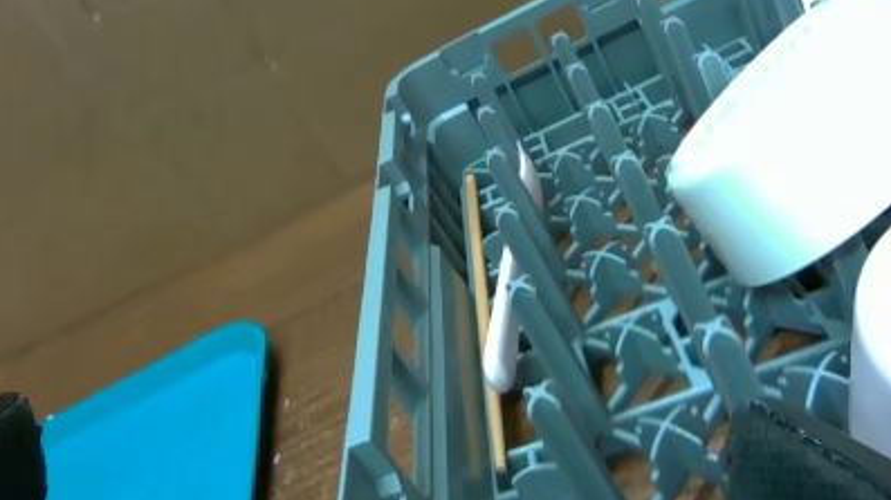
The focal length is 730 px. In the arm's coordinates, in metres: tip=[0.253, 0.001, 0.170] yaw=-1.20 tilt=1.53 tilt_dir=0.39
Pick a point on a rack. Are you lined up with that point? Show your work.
Rack: at (414, 216)
Spot straight below the gripper: below the picture
Offset right in the picture ≈ -0.046 m
Offset up in the picture ≈ 0.254 m
Picture right, in the arm's axes = (cos(yaw), sin(yaw)) = (cos(-1.20), sin(-1.20)) = (0.362, -0.932)
Picture up, in the arm's axes = (-sin(yaw), cos(yaw)) = (0.932, 0.362)
Move = offset right × picture right + offset up × picture up = -0.046 × (0.362, -0.932) + 0.254 × (0.932, 0.362) = (0.220, 0.135) m
Goal = tip + move = (0.253, 0.001) + (0.220, 0.135) = (0.473, 0.136) m
Length of the move = √(0.220² + 0.135²) = 0.258 m
Lined up (within 0.02 m)? 0.258 ≥ 0.02, so no
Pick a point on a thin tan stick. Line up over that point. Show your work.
Thin tan stick: at (479, 270)
Spot straight below the gripper: below the picture
Offset right in the picture ≈ -0.034 m
Offset up in the picture ≈ 0.265 m
Picture right, in the arm's axes = (cos(yaw), sin(yaw)) = (cos(-1.20), sin(-1.20)) = (0.362, -0.932)
Picture up, in the arm's axes = (-sin(yaw), cos(yaw)) = (0.932, 0.362)
Move = offset right × picture right + offset up × picture up = -0.034 × (0.362, -0.932) + 0.265 × (0.932, 0.362) = (0.235, 0.128) m
Goal = tip + move = (0.253, 0.001) + (0.235, 0.128) = (0.488, 0.129) m
Length of the move = √(0.235² + 0.128²) = 0.268 m
Lined up already (within 0.02 m)? 0.268 ≥ 0.02, so no
